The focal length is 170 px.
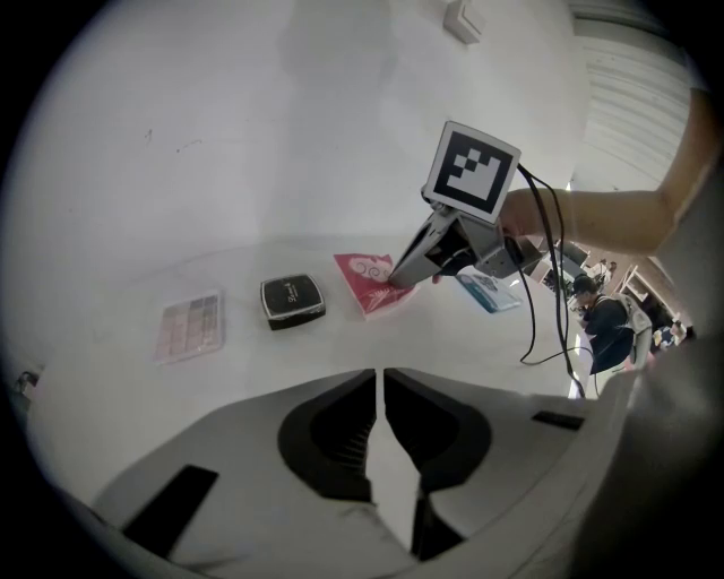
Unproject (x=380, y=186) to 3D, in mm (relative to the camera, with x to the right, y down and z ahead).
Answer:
(26, -216, 331)

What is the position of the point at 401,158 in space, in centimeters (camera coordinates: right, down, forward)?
(6.9, -27.3, 30.7)

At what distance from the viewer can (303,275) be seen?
0.215 meters

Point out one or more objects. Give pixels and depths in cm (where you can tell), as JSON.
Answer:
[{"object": "sachet", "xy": [368, 285], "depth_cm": 21.8}, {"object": "palette", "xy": [189, 327]}, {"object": "compact", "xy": [293, 300], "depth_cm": 17.9}]

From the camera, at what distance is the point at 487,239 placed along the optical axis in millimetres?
128

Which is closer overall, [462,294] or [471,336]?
[471,336]

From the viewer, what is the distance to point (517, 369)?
0.590ft

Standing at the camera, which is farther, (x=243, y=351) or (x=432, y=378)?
(x=243, y=351)

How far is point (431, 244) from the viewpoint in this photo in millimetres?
159

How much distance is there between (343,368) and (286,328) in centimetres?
7.3

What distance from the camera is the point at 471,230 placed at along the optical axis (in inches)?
5.08

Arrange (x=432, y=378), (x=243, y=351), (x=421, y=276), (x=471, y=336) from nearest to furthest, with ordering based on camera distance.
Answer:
1. (x=432, y=378)
2. (x=243, y=351)
3. (x=421, y=276)
4. (x=471, y=336)

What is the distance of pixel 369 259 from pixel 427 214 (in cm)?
28.9

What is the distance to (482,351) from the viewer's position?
0.198 m

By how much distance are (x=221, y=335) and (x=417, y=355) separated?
0.212m

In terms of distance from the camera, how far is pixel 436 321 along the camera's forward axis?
226 mm

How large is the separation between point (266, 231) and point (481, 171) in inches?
12.86

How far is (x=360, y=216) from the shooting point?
356 millimetres
